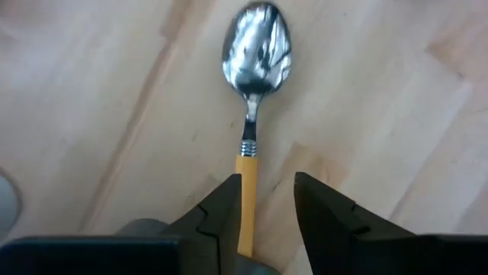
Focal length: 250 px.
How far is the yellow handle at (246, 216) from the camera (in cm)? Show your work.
Actual size ~ 6.7 cm
Edges: (246, 156), (246, 256)
Size in the image = 256 - 156 = 100 px
Distance from the camera = focal length * actual size / size in the image = 250 * 6.7 / 100 = 16.8 cm
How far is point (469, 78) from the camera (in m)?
0.160
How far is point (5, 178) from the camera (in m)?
0.162
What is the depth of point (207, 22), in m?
0.152
